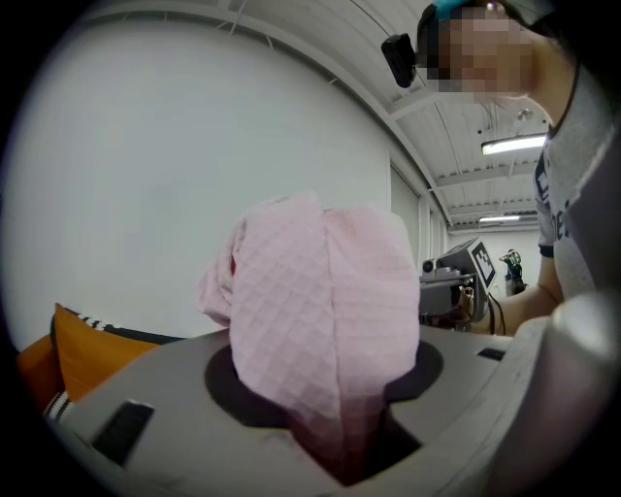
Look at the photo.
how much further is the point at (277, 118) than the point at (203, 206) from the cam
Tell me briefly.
Around 188 millimetres deeper.
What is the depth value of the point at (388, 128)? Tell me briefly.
1536 millimetres or so.
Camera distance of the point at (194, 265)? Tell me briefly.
531 millimetres, roughly.
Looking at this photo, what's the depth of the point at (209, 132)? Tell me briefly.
I'd say 545 millimetres.
